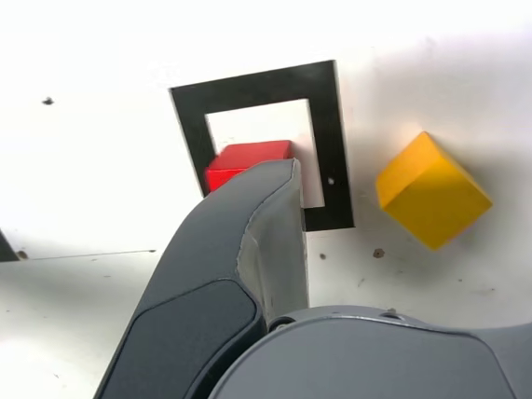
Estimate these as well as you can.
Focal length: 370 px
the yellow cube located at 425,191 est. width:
0.054 metres
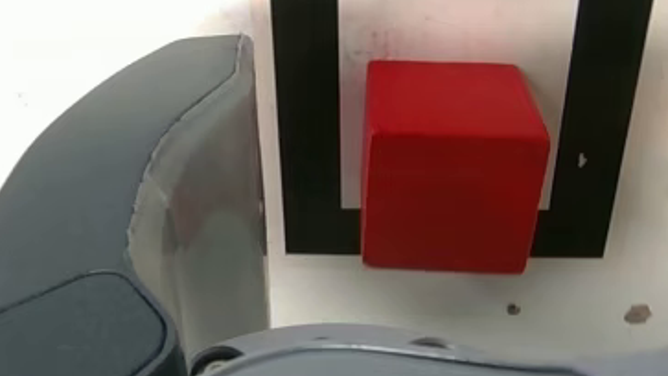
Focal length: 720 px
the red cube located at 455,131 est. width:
0.041 metres
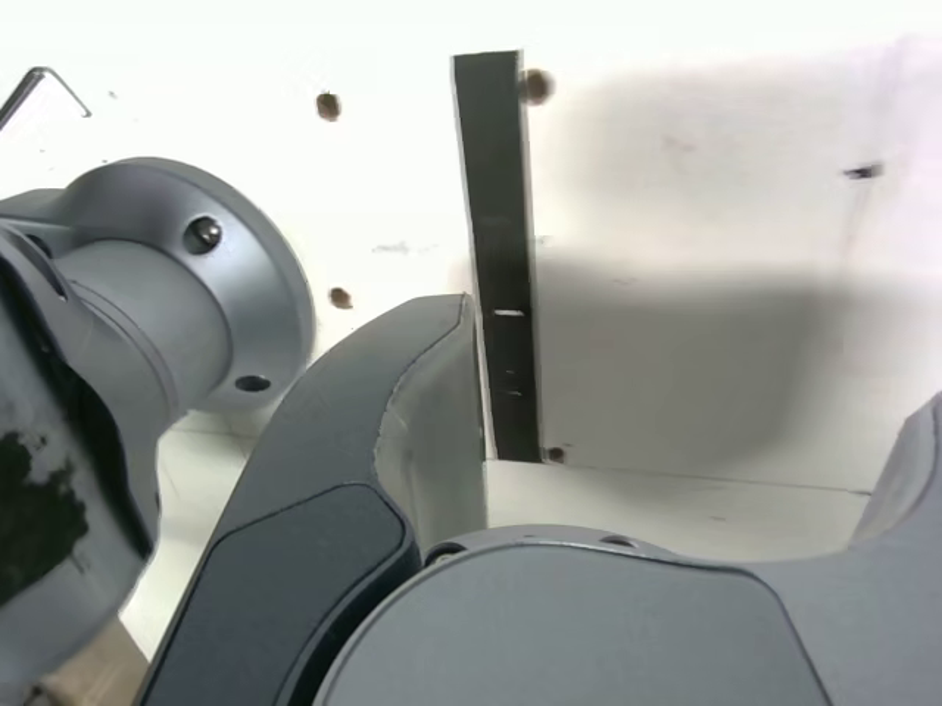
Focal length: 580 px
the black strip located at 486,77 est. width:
0.018 metres
